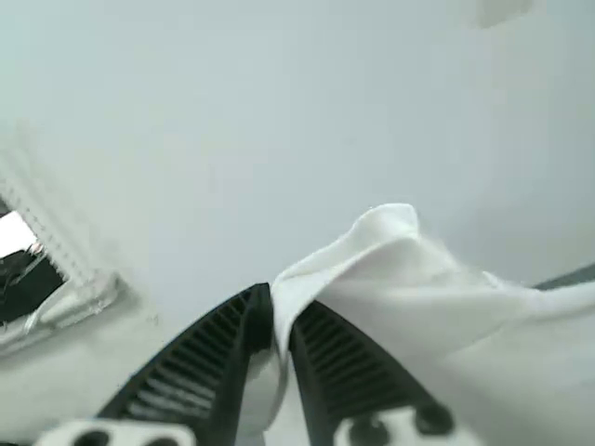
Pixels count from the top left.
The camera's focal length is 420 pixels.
1. What's the distance to the spot at pixel (244,122) from the camera position?
487 millimetres.
2. Estimate the distance that separates the spot at pixel (81,184) and the spot at pixel (57,236).
76 millimetres.
3. What's the range from the camera to the spot at pixel (587,19)?
439 millimetres.
4. Next, the distance between the spot at pixel (560,278) and the spot at pixel (215,279).
460 millimetres.
5. Is the camera more than 200 millimetres away from the spot at pixel (215,279)? (yes/no)
Yes.
6. The spot at pixel (146,182) and the spot at pixel (587,19): distance?
523 millimetres.
